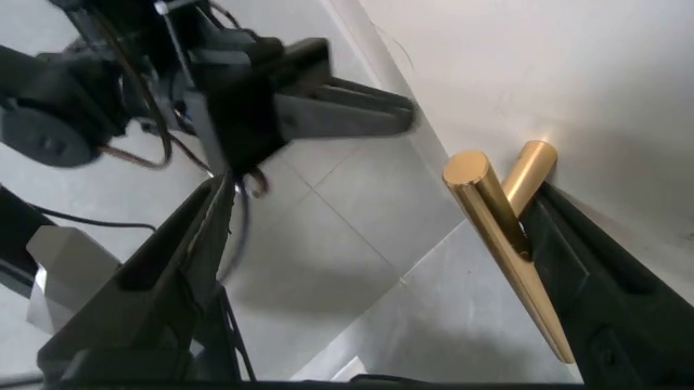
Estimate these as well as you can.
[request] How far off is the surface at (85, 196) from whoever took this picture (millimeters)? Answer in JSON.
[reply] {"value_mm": 523}
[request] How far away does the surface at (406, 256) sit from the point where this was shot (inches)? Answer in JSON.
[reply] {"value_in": 34.5}
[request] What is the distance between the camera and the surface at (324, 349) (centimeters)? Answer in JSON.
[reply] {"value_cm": 93.2}
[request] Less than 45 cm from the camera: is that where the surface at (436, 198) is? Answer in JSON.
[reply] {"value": false}
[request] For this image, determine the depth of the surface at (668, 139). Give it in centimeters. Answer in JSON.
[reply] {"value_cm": 15.2}
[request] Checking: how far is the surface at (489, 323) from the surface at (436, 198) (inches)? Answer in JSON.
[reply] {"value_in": 11.3}
